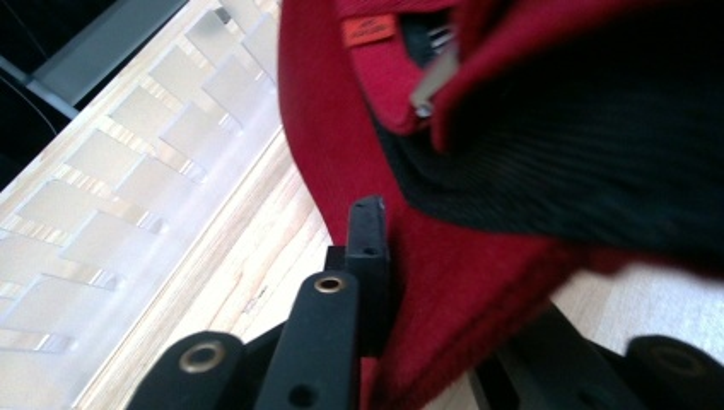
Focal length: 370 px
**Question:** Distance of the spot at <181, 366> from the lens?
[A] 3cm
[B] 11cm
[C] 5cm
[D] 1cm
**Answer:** C

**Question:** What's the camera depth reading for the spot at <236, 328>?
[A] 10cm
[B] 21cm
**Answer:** B

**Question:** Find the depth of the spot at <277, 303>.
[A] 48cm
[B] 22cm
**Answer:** B

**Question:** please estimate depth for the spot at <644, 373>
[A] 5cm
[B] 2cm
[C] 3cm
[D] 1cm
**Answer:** A

